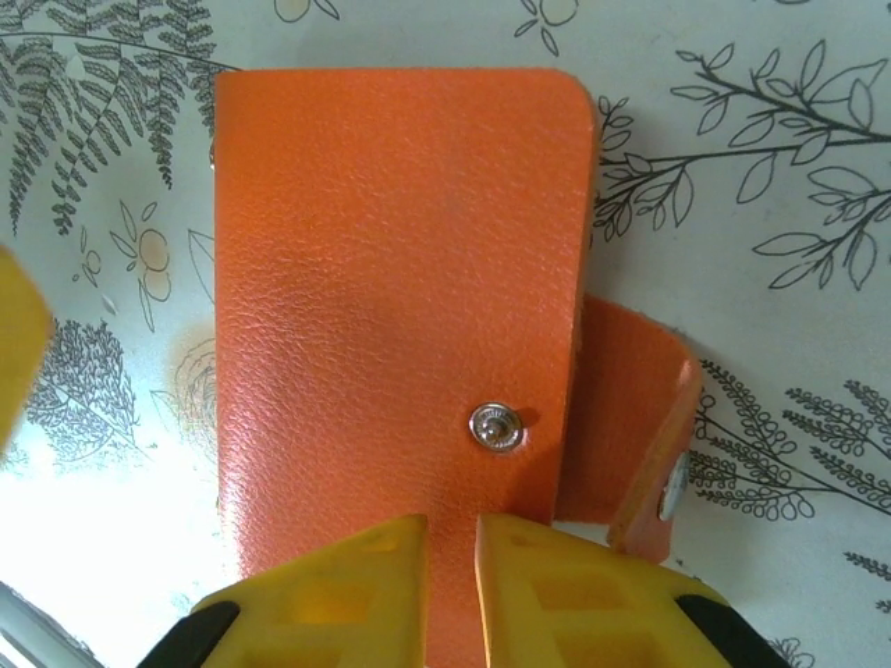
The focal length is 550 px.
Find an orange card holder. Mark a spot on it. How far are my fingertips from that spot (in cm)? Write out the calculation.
Where the fingertips would meet: at (456, 540), depth ≈ 9.3 cm
Orange card holder: at (404, 209), depth ≈ 8.3 cm
Forward = object depth - fingertip depth = 8.3 - 9.3 = -1.0 cm
Right of the fingertips ≈ -0.8 cm
Down from the fingertips ≈ -5.5 cm
Total distance = √(forward² + right² + down²) = √((-1.0)² + (-0.8)² + (-5.5)²) = 5.6 cm
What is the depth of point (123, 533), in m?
0.160
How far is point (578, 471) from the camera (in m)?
0.092
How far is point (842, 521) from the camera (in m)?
0.079
